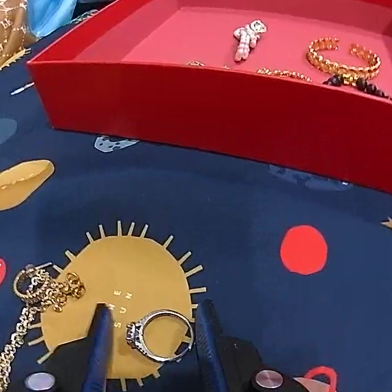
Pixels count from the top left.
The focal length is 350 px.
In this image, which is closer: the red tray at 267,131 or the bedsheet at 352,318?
the bedsheet
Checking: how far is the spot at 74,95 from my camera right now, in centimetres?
18.1 centimetres
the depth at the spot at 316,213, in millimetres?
149 millimetres
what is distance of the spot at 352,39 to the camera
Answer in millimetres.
281 millimetres
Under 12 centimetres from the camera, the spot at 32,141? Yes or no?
no
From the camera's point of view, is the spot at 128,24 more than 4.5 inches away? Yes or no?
yes
